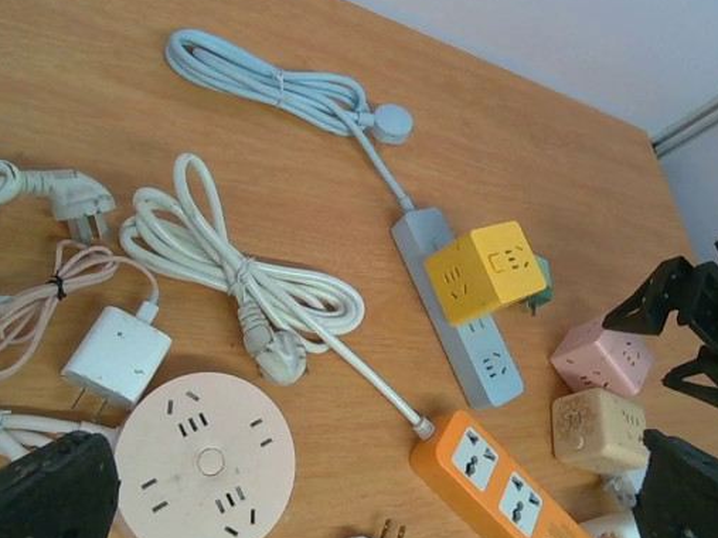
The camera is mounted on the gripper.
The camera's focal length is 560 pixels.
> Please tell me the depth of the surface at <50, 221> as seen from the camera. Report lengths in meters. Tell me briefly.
The depth at the surface at <50, 221> is 0.338 m.
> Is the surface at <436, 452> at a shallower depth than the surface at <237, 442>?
No.
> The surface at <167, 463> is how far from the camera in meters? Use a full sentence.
The surface at <167, 463> appears at a camera distance of 0.292 m.
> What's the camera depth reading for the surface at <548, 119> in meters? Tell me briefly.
The surface at <548, 119> sits 0.716 m from the camera.
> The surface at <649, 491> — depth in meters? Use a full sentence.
In this image, the depth of the surface at <649, 491> is roughly 0.088 m.
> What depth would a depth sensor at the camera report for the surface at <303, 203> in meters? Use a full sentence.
The surface at <303, 203> appears at a camera distance of 0.447 m.
